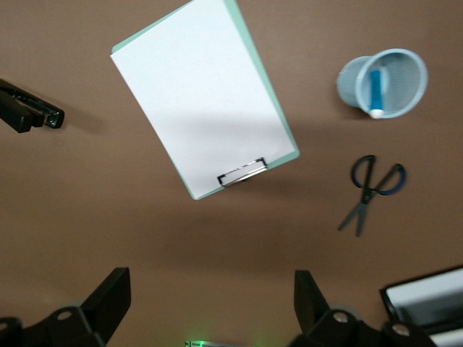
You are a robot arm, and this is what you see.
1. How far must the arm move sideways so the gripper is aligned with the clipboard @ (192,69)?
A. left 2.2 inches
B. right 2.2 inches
A. left 2.2 inches
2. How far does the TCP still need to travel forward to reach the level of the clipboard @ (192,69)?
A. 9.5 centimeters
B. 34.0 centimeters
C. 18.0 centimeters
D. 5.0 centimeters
B. 34.0 centimeters
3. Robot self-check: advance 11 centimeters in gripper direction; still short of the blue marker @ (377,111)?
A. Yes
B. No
A. Yes
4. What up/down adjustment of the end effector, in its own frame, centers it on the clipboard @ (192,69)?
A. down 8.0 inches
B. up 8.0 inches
B. up 8.0 inches
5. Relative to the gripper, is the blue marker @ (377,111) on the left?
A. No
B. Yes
A. No
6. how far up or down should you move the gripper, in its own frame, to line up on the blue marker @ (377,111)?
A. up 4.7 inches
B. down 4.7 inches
A. up 4.7 inches
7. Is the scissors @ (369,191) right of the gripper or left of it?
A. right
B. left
A. right
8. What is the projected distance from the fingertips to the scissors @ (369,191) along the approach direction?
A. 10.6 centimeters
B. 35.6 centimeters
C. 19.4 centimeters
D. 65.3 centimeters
B. 35.6 centimeters
